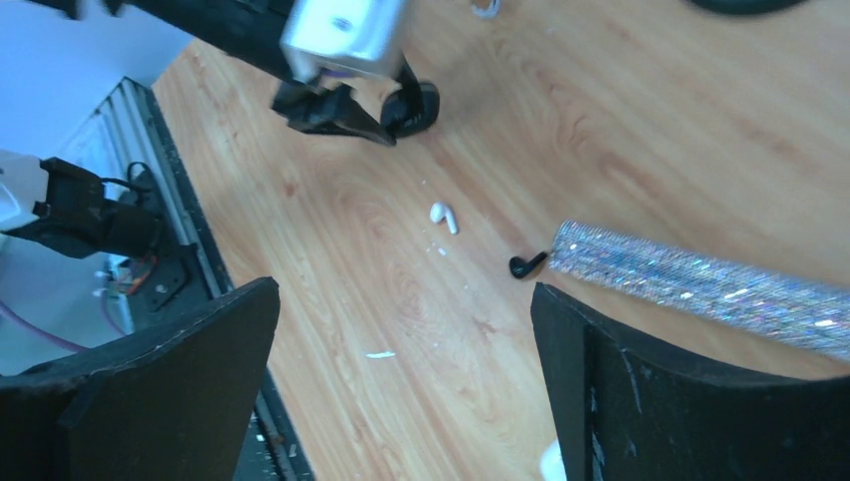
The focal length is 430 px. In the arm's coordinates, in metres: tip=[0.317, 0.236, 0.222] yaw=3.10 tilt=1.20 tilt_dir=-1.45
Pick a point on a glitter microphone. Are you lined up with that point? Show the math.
Glitter microphone: at (786, 308)
Going straight down, the gripper lands at: (522, 332)
Error right in the picture ≈ 0.154 m
Error up in the picture ≈ 0.004 m
Picture right, in the arm's axes = (cos(yaw), sin(yaw)) = (cos(3.10), sin(3.10)) = (-0.999, 0.042)
Picture up, in the arm's axes = (-sin(yaw), cos(yaw)) = (-0.042, -0.999)
Move = error right × picture right + error up × picture up = 0.154 × (-0.999, 0.042) + 0.004 × (-0.042, -0.999) = (-0.154, 0.002) m
Goal = tip + move = (0.317, 0.236) + (-0.154, 0.002) = (0.163, 0.238) m
Length of the move = √((-0.154)² + 0.002²) = 0.154 m
Lined up (within 0.02 m)? 0.154 ≥ 0.02, so no
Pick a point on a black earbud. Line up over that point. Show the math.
Black earbud: at (520, 266)
Going straight down, the gripper lands at: (522, 332)
Error right in the picture ≈ 0.004 m
Error up in the picture ≈ 0.050 m
Picture right, in the arm's axes = (cos(yaw), sin(yaw)) = (cos(3.10), sin(3.10)) = (-0.999, 0.042)
Picture up, in the arm's axes = (-sin(yaw), cos(yaw)) = (-0.042, -0.999)
Move = error right × picture right + error up × picture up = 0.004 × (-0.999, 0.042) + 0.050 × (-0.042, -0.999) = (-0.006, -0.050) m
Goal = tip + move = (0.317, 0.236) + (-0.006, -0.050) = (0.311, 0.186) m
Length of the move = √((-0.006)² + (-0.050)²) = 0.050 m
Lined up before moving (within 0.02 m)? 0.050 ≥ 0.02, so no
